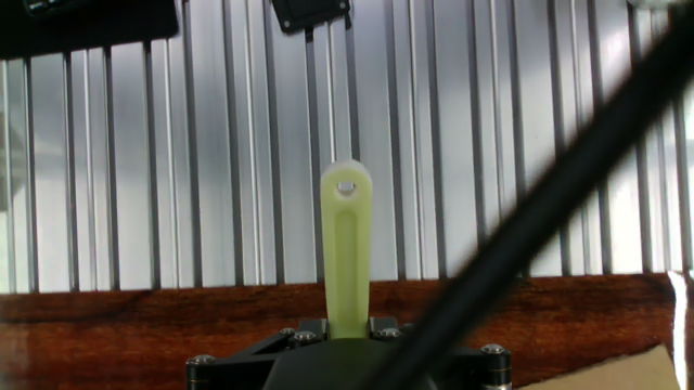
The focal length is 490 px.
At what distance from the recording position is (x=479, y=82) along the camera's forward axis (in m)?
0.480

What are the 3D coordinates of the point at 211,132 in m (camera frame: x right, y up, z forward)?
(-0.136, 0.068, 0.480)

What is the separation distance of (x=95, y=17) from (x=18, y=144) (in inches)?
5.68

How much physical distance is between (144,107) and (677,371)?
577 millimetres

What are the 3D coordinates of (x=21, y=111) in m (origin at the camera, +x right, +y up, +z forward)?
(-0.322, 0.089, 0.478)

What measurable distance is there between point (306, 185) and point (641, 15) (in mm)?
369

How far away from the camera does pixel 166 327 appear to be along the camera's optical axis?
0.474 meters

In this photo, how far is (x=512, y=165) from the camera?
479mm

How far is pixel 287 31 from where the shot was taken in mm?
476

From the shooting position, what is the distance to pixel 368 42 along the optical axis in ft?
1.579

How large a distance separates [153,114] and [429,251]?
30.2 centimetres

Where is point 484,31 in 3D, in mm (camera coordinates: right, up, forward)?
(130, 166, 481)

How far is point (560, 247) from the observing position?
1.565ft

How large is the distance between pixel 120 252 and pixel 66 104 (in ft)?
0.506

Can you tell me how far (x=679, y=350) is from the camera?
1.555ft

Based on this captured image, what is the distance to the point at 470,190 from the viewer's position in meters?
0.478

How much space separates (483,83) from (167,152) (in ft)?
1.034

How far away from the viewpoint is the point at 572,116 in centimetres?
48.0
